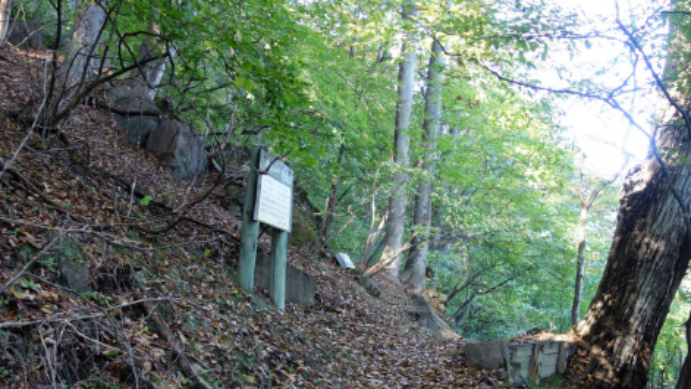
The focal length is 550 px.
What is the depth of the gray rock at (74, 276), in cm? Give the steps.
Endpoints: (76, 260), (76, 292)
Real span ≈ 26.2 cm
Apparent span = 292 - 260 = 32 px
Distance = focal length · real span / apparent span = 550 · 26.2 / 32 = 450.3 cm
